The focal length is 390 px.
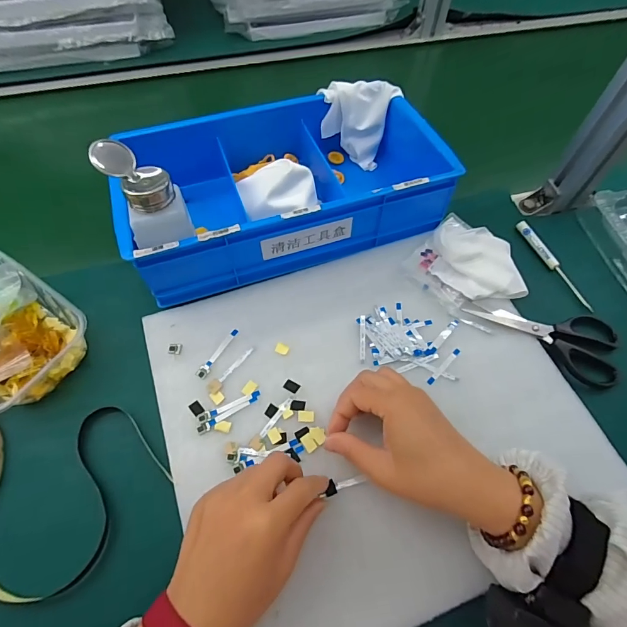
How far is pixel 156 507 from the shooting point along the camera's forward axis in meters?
0.327

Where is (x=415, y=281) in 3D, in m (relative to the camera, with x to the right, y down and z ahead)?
(0.112, -0.036, 0.426)

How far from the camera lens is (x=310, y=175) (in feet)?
1.433

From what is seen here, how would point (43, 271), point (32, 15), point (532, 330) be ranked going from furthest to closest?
point (32, 15), point (43, 271), point (532, 330)

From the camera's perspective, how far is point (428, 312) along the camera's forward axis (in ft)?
1.340

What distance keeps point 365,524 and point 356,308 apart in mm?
204

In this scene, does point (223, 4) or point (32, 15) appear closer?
point (32, 15)

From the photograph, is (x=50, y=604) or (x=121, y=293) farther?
(x=121, y=293)

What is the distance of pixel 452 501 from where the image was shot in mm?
275

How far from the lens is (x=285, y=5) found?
65.7 cm

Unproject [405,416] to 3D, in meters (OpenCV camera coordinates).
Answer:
(0.069, 0.077, 0.290)

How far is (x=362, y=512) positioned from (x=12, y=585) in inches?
11.09

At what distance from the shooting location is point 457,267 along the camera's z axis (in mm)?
434

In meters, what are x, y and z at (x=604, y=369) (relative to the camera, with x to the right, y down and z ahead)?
(0.291, 0.057, 0.389)

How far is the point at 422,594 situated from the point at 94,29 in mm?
842

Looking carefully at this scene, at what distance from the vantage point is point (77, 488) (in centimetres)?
33.6

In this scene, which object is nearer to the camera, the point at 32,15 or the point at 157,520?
the point at 157,520

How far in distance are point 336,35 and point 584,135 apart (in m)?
0.491

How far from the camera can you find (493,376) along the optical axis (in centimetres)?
38.4

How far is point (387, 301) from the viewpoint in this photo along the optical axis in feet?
1.367

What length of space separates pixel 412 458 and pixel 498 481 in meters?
0.063

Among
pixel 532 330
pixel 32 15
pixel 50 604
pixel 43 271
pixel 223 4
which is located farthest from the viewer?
pixel 223 4

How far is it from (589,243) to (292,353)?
39.3cm
